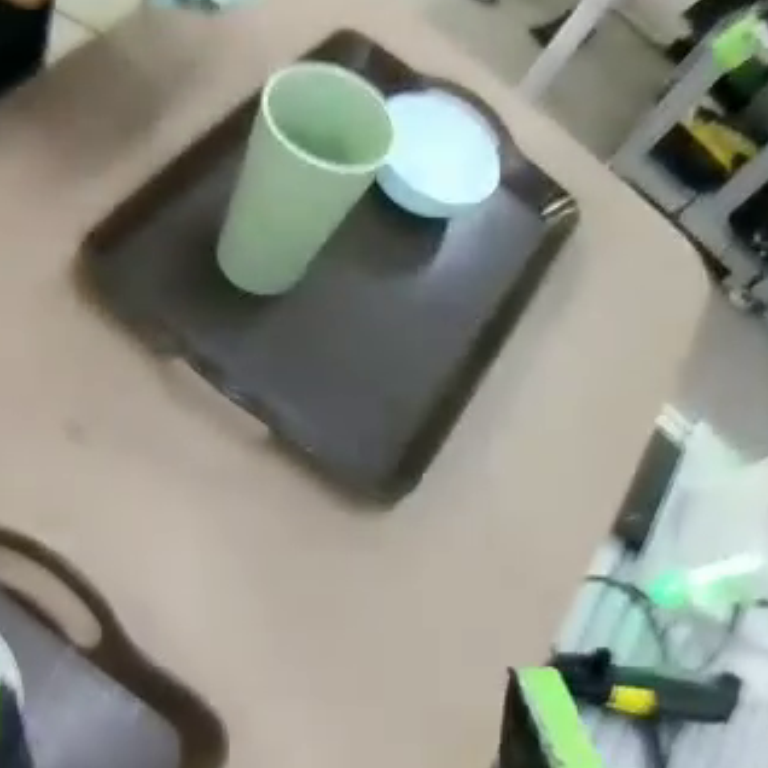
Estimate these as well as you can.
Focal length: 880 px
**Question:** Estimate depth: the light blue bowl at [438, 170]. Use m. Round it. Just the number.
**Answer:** 0.68

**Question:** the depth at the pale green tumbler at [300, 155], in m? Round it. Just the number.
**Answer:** 0.49

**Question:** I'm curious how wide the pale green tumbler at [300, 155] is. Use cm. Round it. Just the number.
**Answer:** 7

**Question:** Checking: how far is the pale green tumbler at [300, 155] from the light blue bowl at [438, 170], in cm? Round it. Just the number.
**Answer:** 23

